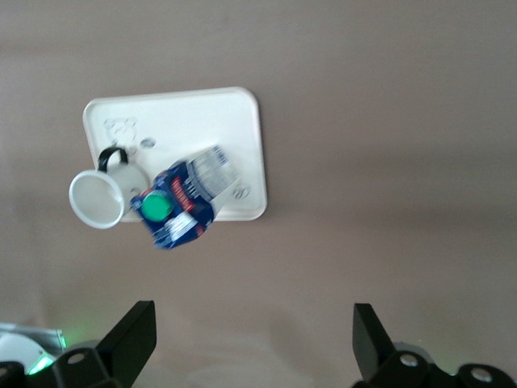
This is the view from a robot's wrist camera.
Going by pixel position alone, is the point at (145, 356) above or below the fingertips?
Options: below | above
below
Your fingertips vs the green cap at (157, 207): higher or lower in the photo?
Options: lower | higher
lower
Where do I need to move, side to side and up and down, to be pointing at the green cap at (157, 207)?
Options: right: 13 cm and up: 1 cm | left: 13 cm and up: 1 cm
left: 13 cm and up: 1 cm
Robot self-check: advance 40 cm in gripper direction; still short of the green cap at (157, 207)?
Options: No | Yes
No
